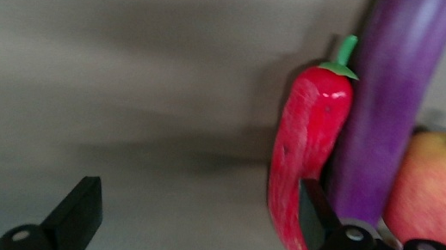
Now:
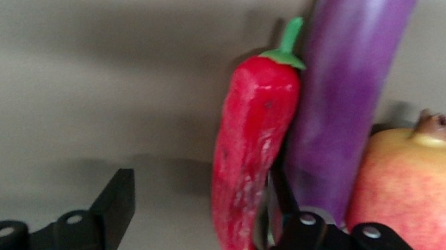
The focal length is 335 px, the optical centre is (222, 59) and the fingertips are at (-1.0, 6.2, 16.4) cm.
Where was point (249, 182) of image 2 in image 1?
[308, 173]
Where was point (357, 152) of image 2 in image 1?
[404, 151]
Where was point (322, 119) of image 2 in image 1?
[374, 122]
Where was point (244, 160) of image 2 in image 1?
[305, 155]
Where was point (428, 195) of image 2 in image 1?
out of view
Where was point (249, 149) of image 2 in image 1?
[309, 146]
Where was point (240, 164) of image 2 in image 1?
[301, 159]
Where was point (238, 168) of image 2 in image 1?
[299, 162]
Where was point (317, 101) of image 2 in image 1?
[367, 106]
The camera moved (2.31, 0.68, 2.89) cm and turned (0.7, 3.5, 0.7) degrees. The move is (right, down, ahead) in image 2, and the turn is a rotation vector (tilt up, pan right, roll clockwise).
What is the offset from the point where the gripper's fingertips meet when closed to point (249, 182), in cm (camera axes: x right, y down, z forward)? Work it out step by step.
Match in image 1: (308, 173)
Lens distortion: small
With the camera's turn undone = (308, 173) rotated by (-0.7, -3.5, -0.7) degrees = (288, 175)
Disparity in x = 288 - 249 = 39 px
Pixels from centre = 288 - 222 = 66 px
Depth = (focal length * move right - pixels from centre * move ahead) / disparity = (335 * 2.31 - 66 * 2.89) / 39 = (773.85 - 190.74) / 39 = 583.11 / 39 = 15.0 cm
Right of the camera = (x - centre x) * depth / focal length = (249 - 222) * 15.0 / 335 = 1.2 cm
Down from the camera = (y - centre y) * depth / focal length = (182 - 59) * 15.0 / 335 = 5.5 cm
Offset = (right, down, depth) - fingertips = (1.2, 5.5, 15.0) - (-1.0, 6.2, 16.4) = (2.2, -0.7, -1.4) cm
Is that point where the fingertips would close? maybe
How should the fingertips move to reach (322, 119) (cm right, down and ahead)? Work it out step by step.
Match in image 1: (374, 122)
Lens distortion: small
With the camera's turn undone = (374, 122) rotated by (-0.7, -3.5, -0.7) degrees = (351, 123)
Disparity in x = 351 - 322 = 29 px
Pixels from centre = 351 - 222 = 129 px
Depth = (focal length * move right - pixels from centre * move ahead) / disparity = (335 * 2.31 - 129 * 2.89) / 29 = (773.85 - 372.81) / 29 = 401.04 / 29 = 13.8 cm
Right of the camera = (x - centre x) * depth / focal length = (322 - 222) * 13.8 / 335 = 4.1 cm
Down from the camera = (y - centre y) * depth / focal length = (119 - 59) * 13.8 / 335 = 2.5 cm
Offset = (right, down, depth) - fingertips = (4.1, 2.5, 13.8) - (-1.0, 6.2, 16.4) = (5.1, -3.7, -2.6) cm
Is that point where the fingertips would close? no
